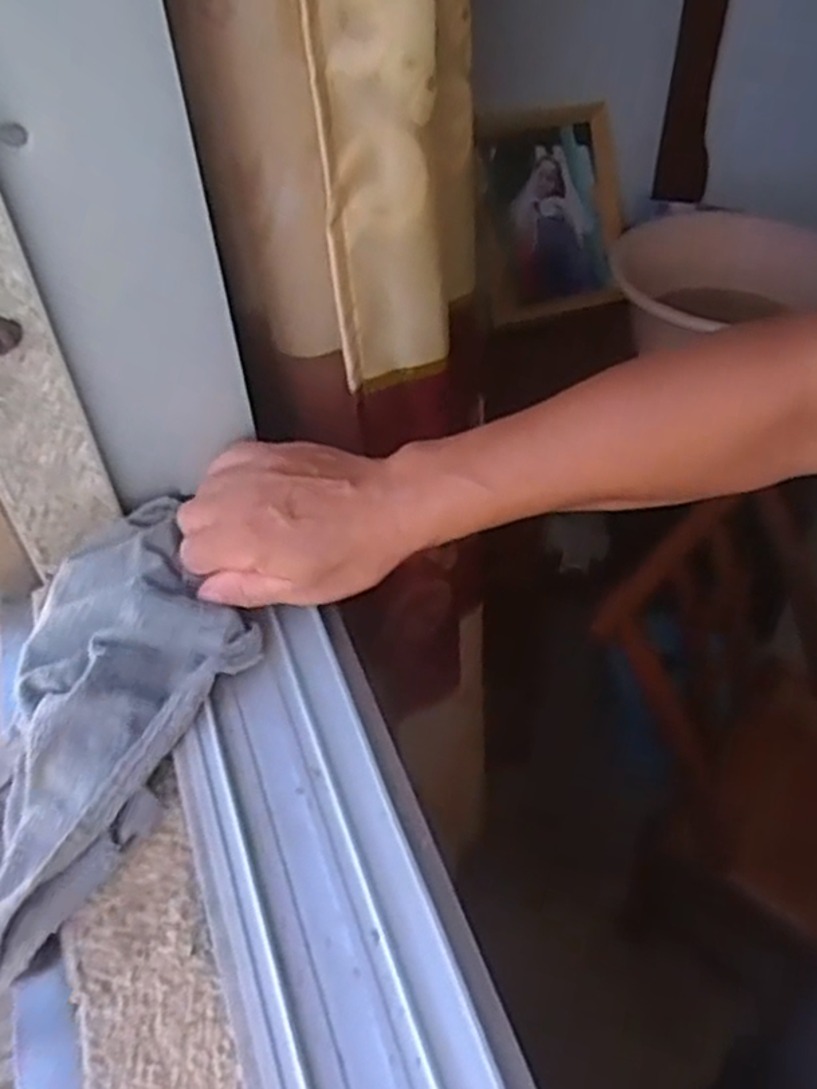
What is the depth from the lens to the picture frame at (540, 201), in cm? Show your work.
Edges: (545, 107), (545, 318)
Actual size across the view ≈ 31.9 cm
Size in pixels = 318 − 107 = 211 px
Focal length ≈ 880 px
Depth = focal length × actual size ÷ size in pixels = 880 × 31.9 ÷ 211 = 133.0 cm
